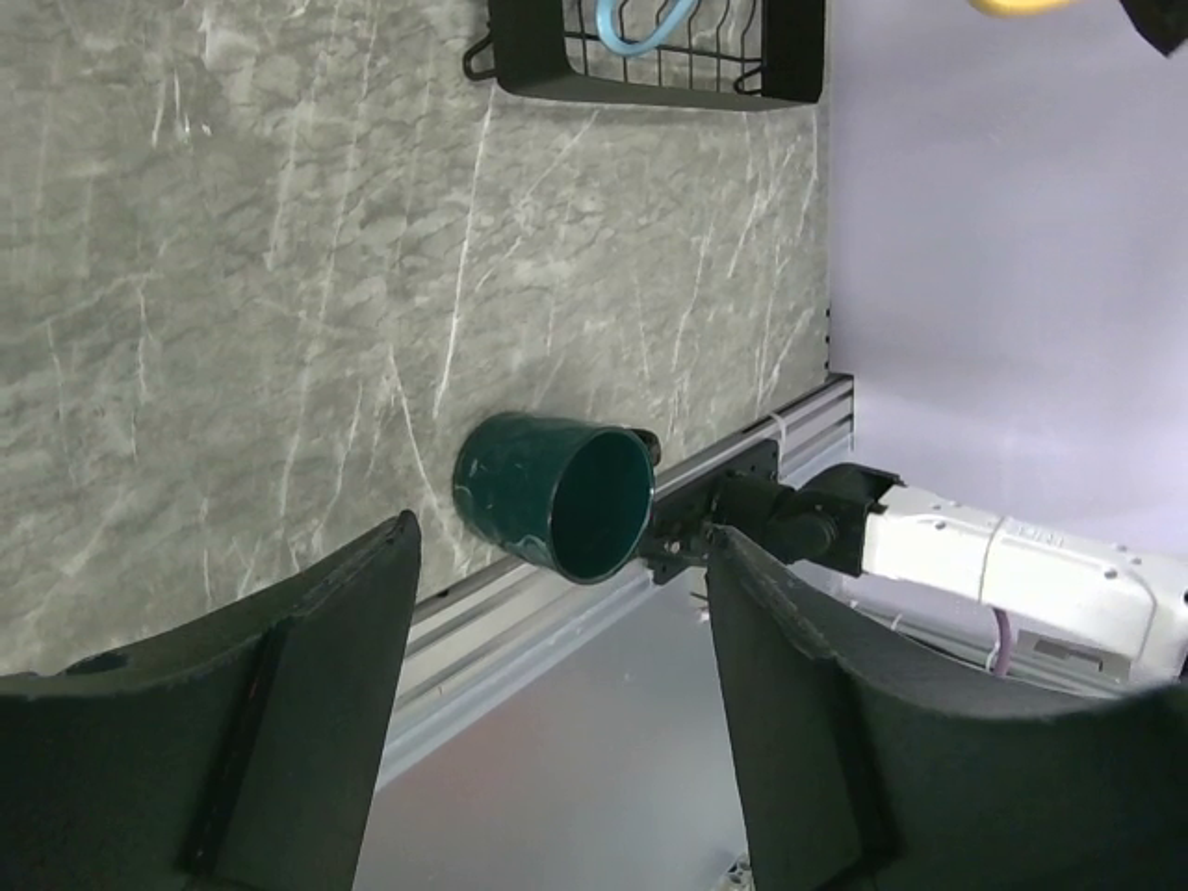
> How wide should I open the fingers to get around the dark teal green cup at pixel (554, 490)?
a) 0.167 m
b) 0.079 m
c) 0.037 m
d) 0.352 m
b
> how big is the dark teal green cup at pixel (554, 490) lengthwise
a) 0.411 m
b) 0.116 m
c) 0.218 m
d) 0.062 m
b
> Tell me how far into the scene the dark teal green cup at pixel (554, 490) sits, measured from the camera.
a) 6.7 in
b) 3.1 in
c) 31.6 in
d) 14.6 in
d
